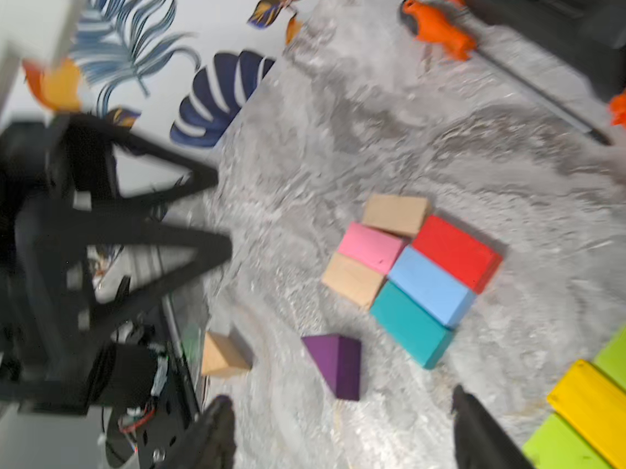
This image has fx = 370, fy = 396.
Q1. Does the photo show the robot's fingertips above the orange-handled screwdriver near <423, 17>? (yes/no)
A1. No.

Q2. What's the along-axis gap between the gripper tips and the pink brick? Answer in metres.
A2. 0.205m.

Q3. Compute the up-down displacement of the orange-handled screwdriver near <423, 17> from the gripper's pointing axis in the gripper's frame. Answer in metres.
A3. Up 0.079m.

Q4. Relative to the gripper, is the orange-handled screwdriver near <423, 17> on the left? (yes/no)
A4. No.

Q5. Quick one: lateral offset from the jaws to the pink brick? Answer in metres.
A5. Right 0.016m.

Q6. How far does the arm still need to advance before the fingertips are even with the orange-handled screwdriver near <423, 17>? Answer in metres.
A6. 0.346m.

